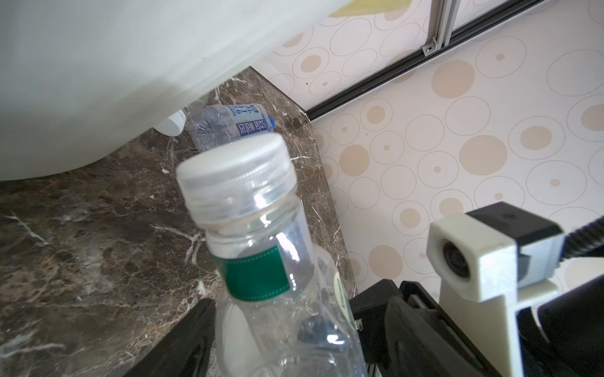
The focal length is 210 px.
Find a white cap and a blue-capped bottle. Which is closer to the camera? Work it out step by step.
White cap: at (233, 179), depth ≈ 6.1 cm
Blue-capped bottle: at (219, 124), depth ≈ 24.5 cm
Depths: 6.1 < 24.5
Answer: white cap
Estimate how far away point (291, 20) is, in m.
0.078
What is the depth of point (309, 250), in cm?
8.3
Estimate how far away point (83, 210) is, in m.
0.159
